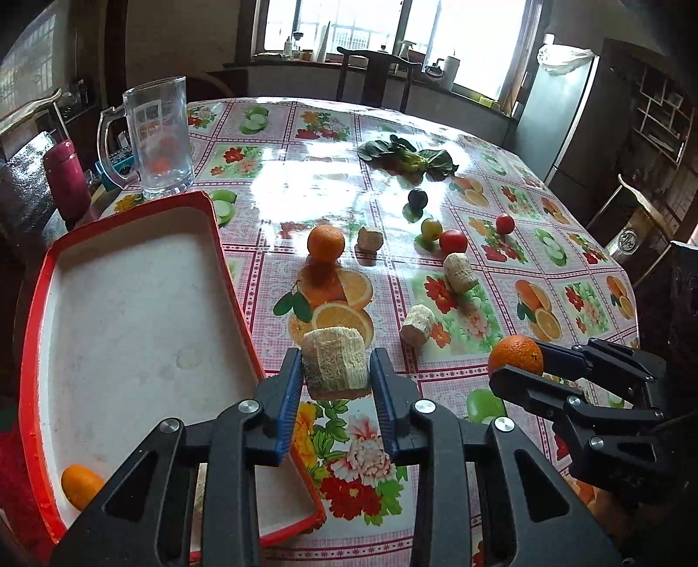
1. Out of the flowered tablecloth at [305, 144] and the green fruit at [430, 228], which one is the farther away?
flowered tablecloth
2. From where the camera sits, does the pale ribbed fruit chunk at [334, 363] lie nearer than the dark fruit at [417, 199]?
yes
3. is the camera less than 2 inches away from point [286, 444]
no
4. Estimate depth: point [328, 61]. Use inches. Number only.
46.6
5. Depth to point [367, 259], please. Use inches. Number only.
10.1
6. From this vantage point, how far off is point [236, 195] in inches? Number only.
11.8
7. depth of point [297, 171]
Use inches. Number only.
13.7
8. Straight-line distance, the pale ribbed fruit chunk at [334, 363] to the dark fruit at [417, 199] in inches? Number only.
11.1
